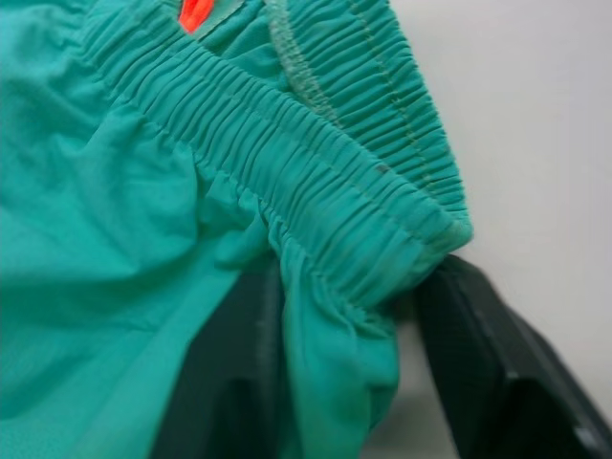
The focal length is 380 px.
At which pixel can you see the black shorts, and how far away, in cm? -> I don't see any black shorts in this image.
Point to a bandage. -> I'd need a view that shows the bandage, and this one doesn't.
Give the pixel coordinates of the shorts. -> (191, 182)
